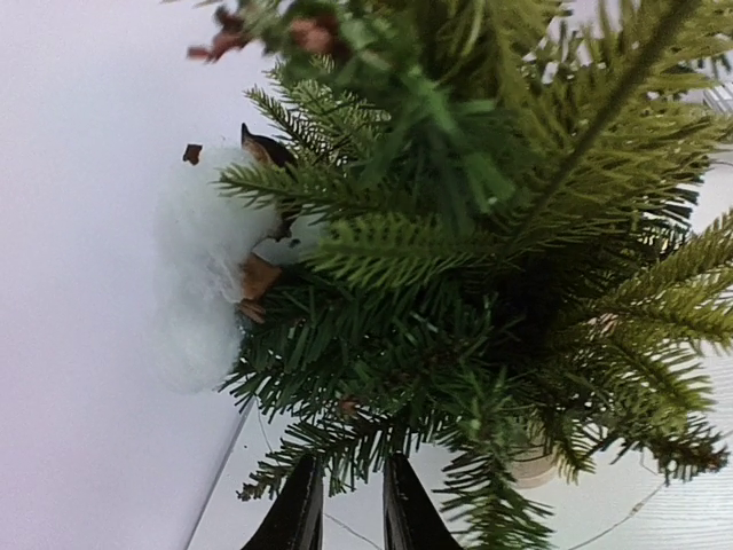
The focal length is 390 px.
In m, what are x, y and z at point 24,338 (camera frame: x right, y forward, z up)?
(-0.341, 0.296, -0.072)

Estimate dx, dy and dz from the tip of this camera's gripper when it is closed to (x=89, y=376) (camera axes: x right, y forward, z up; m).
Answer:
(-0.299, 0.263, -0.068)

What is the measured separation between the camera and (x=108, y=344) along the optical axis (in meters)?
0.380

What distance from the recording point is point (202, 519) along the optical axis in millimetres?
420

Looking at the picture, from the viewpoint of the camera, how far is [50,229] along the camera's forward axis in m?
0.328

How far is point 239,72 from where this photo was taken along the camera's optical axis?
0.561 meters

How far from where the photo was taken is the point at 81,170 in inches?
14.04

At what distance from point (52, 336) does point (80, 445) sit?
5.01 inches

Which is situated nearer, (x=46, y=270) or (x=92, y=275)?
(x=46, y=270)

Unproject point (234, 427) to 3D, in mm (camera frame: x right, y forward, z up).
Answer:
(-178, 519, -233)

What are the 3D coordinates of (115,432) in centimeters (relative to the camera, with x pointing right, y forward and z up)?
(-28.4, 37.1, -19.3)

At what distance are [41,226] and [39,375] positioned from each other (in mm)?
157

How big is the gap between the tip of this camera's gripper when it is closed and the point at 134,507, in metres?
0.462

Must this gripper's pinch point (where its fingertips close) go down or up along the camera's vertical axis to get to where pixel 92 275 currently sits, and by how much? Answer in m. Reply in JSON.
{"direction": "up", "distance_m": 0.045}

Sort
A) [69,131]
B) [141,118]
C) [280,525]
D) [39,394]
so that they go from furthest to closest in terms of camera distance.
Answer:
1. [141,118]
2. [69,131]
3. [39,394]
4. [280,525]

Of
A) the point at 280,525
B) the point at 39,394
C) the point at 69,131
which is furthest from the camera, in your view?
the point at 69,131

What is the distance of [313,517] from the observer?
2.88 inches

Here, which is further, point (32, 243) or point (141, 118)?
point (141, 118)

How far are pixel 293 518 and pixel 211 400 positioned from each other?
488mm

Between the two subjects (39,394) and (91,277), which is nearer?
(39,394)

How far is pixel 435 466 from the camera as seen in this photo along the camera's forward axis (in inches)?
13.89

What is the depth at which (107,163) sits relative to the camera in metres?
0.384

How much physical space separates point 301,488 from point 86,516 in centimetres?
45.7

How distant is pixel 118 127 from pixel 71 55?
4.48 inches

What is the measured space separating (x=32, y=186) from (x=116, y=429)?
290mm

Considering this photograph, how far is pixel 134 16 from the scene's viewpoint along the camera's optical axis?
392mm

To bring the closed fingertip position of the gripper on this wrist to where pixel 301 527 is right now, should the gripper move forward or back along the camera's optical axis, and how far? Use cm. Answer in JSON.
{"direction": "back", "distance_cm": 3.2}
